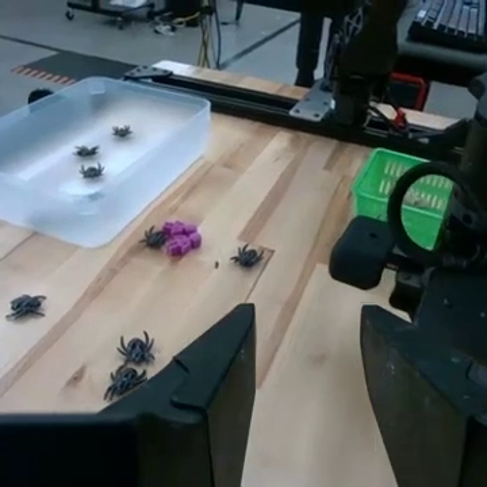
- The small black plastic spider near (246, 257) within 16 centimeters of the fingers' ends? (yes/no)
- no
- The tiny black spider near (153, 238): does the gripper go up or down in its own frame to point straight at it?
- In the end effector's frame, the vertical direction toward the tiny black spider near (153, 238) is down.
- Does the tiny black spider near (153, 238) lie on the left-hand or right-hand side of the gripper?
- Left, judging by the image.
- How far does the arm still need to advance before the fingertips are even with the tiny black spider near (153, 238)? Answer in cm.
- Something like 31.5 centimeters.
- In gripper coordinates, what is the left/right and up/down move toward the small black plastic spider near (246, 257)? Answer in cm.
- Shift 3.4 centimeters to the left and 9.9 centimeters down.
